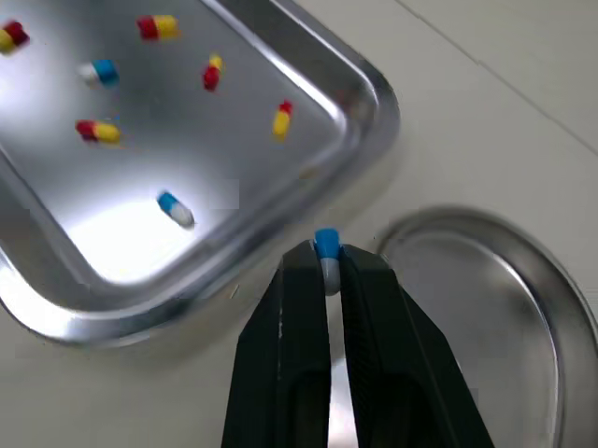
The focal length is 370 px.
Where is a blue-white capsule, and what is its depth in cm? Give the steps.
Position in the image: (181, 215)
Endpoints: (159, 195), (193, 225)
Size in pixels = √((193 - 159)² + (225 - 195)²) = 45 px
Real size ≈ 2.4 cm
Distance = focal length × real size / size in pixels = 370 × 2.4 / 45 = 19.7 cm
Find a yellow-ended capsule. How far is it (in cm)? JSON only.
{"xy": [166, 23], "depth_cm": 24.5}
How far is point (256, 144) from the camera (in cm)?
21.3
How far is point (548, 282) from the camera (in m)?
0.199
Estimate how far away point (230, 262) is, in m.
0.171
